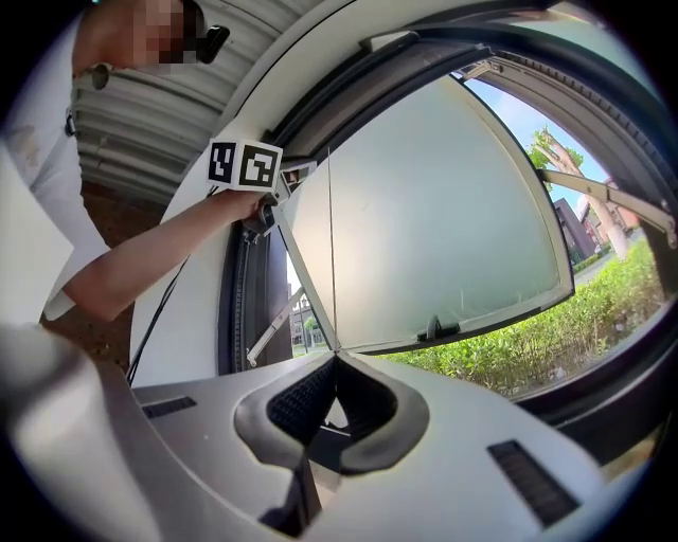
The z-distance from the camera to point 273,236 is 0.64 meters.
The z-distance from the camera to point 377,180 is 0.44 meters.
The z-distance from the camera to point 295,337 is 0.59 meters.
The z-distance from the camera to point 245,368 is 0.35 meters.
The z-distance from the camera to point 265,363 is 0.43 meters.
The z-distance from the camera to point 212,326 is 0.39 meters.
